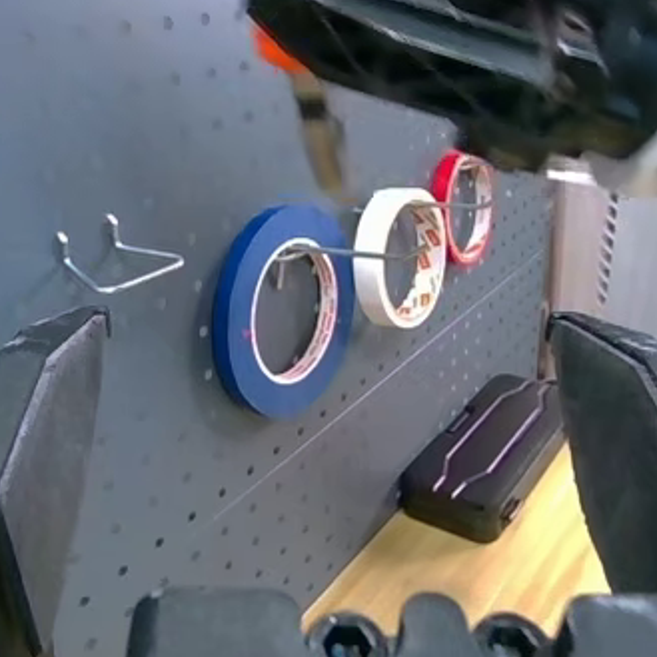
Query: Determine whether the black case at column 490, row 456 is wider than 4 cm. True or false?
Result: true
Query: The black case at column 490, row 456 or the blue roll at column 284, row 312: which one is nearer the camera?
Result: The blue roll.
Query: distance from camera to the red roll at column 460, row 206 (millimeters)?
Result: The red roll at column 460, row 206 sits about 598 mm away.
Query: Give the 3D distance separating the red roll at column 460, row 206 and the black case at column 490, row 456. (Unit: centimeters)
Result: Close to 20 cm.
